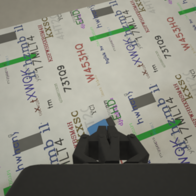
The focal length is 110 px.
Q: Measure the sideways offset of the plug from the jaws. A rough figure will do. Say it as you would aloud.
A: Left two millimetres
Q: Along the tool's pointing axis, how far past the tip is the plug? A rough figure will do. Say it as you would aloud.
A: Eighty-five millimetres
